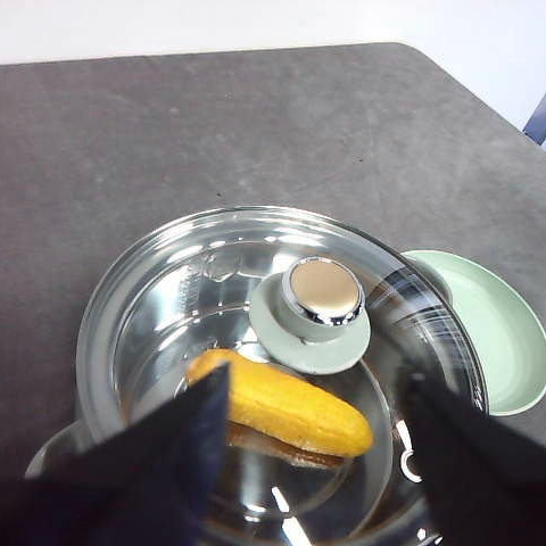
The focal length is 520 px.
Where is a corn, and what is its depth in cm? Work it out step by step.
Position in the image: (270, 400)
Endpoints: (189, 368), (371, 442)
Apparent size = sqrt((371 - 189)^2 + (442 - 368)^2) = 196 px
Physical size ≈ 12.4 cm
Distance from the camera = focal length * physical size / apparent size = 520 * 12.4 / 196 = 32.9 cm
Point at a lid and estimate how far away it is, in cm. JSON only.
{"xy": [172, 302], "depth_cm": 34.9}
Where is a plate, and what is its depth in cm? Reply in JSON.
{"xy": [505, 330], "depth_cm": 56.2}
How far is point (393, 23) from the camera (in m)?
0.98
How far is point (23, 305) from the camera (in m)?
0.43
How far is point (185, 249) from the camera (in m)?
0.35
